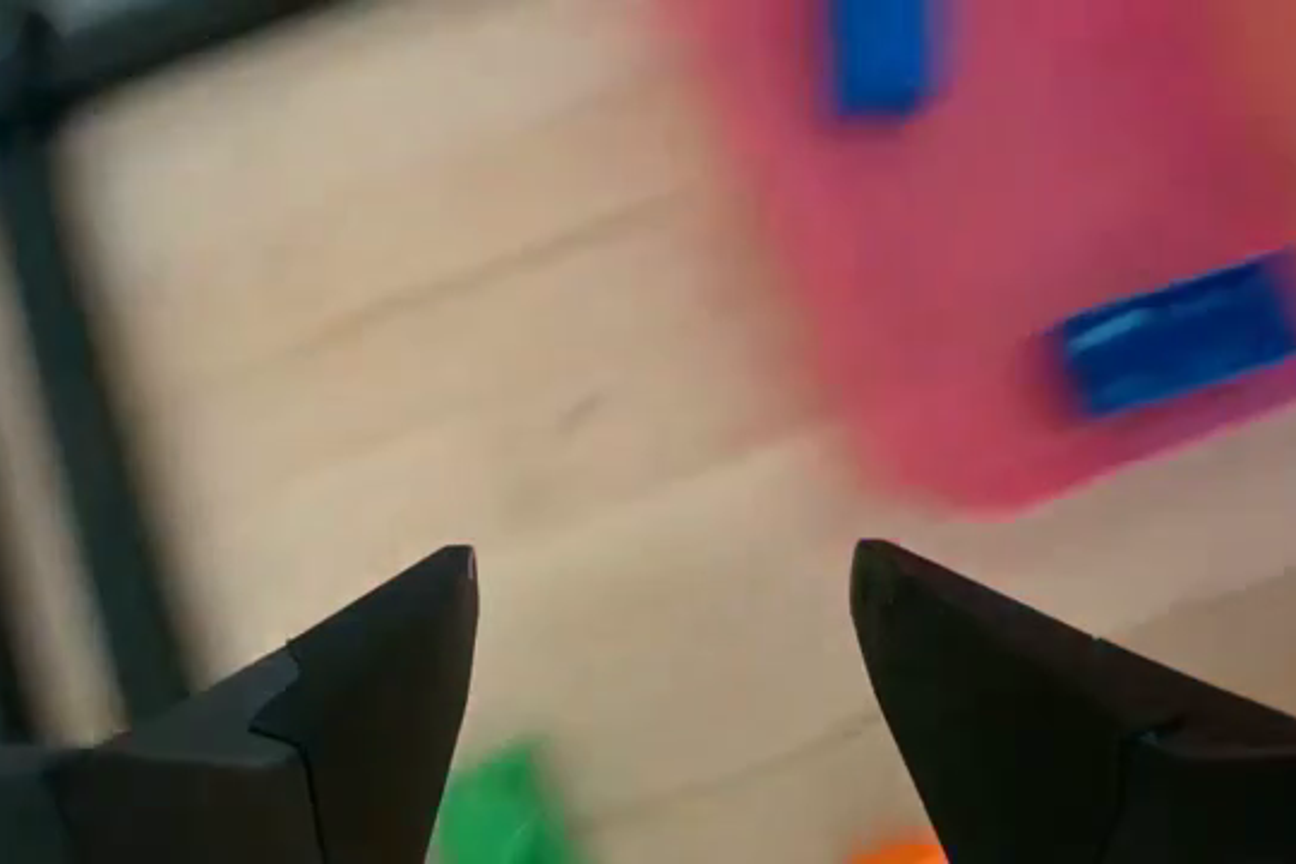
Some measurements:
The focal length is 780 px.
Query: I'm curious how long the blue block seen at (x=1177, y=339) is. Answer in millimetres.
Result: about 68 mm
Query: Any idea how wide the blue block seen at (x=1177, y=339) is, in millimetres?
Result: about 32 mm
